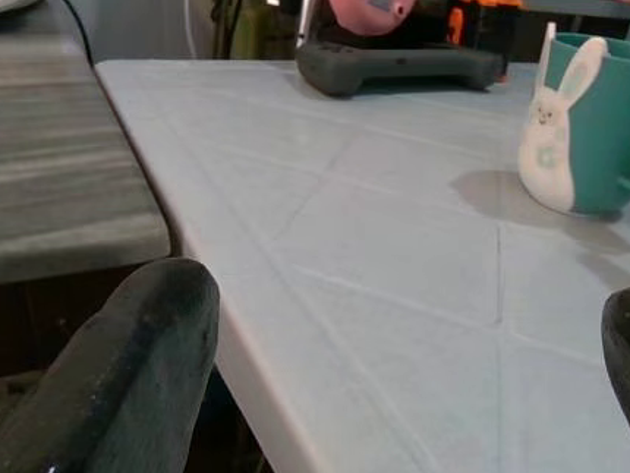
point (498, 192) camera depth (cm): 37.0
excess range of point (262, 43) relative to point (375, 334) (cm): 58.4
d(point (375, 334), point (249, 205)) (cm): 12.2
point (249, 205) depth (from camera) (cm): 32.3
camera depth of point (588, 13) (cm): 76.6
straight-line distance point (498, 192) to point (262, 43) (cm): 53.5
point (139, 246) z-depth (cm): 28.9
